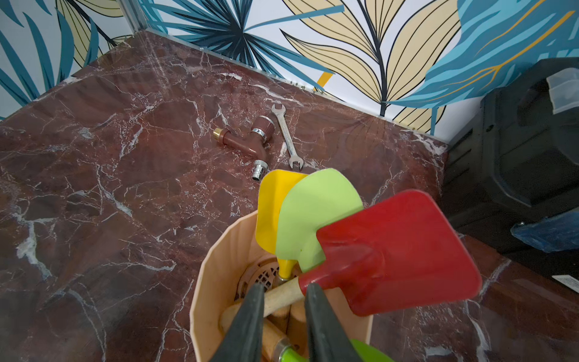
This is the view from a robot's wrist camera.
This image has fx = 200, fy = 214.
(1) hand lined up w/ the wrench to within 34 mm? Format: JSON
Solution: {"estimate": true}
(2) Along the approach axis only, how far from the fingertips to the light green spade near x=316, y=213 (mm)? A rough figure will do. Format: JSON
Solution: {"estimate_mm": 79}
(3) Sideways move to line up with the light green spade near x=316, y=213, please. (in mm) A rough figure will do. Format: JSON Use signs: + is right.
Solution: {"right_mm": 26}
(4) What's the approach-axis offset to the wrench from the fingertips (mm)? A rough figure will do. Format: JSON
Solution: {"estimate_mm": 314}
(5) tcp to the yellow spade near x=269, y=207 along the approach axis, how far
(in mm) A rough figure will do. Format: JSON
Solution: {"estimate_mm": 86}
(6) I need to center on the red spade near x=397, y=251. Shift left or right? Format: JSON
Solution: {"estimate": "right"}
